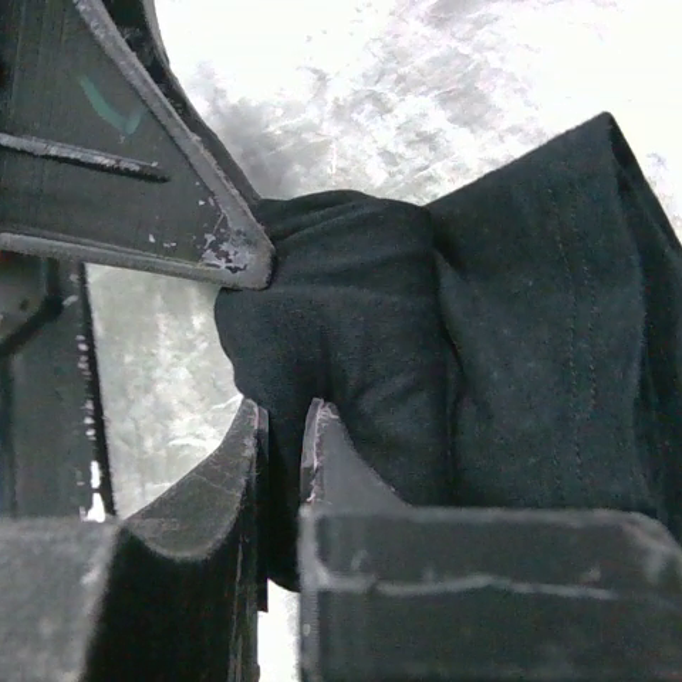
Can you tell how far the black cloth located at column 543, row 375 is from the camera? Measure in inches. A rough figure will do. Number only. 5
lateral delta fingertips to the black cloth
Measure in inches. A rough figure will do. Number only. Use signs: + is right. +2
